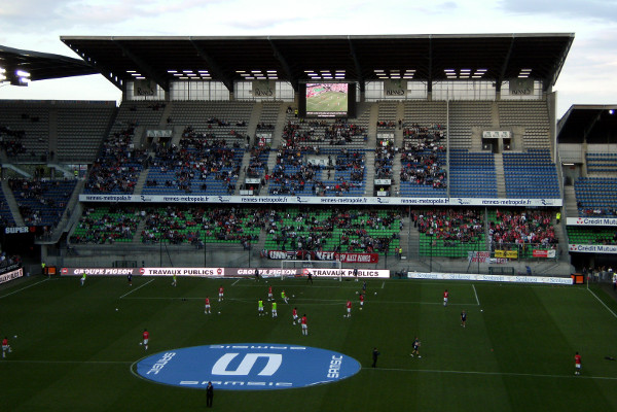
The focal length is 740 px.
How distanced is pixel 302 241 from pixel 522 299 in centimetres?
2229

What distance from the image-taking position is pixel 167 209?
75.0 metres

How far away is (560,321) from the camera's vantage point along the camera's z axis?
46.9m

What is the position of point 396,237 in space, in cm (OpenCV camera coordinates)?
(818, 292, 6906)

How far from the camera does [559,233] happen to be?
6812cm

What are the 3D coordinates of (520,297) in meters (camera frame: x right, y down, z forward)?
(15.67, 6.72, 54.78)

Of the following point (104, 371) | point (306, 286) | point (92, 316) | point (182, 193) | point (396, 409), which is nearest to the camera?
point (396, 409)

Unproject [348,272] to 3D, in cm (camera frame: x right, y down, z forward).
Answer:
(339, 568, 6359)

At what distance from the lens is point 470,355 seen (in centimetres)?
3900

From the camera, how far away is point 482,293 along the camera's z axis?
185 ft

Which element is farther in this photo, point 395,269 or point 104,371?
point 395,269

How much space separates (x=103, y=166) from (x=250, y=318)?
125ft

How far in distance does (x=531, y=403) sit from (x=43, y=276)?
151 ft

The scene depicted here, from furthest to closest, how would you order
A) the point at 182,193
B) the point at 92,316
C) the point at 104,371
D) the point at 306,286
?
the point at 182,193 > the point at 306,286 > the point at 92,316 > the point at 104,371

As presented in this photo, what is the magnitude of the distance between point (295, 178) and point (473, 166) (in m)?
18.2

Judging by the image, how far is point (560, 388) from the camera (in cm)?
3369

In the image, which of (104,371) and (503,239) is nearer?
(104,371)

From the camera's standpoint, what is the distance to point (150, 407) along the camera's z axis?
31.3 metres

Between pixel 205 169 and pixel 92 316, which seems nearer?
pixel 92 316

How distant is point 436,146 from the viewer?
3071 inches

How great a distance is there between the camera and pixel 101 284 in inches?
2383

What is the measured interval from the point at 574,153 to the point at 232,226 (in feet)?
120

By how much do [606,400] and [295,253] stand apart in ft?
124
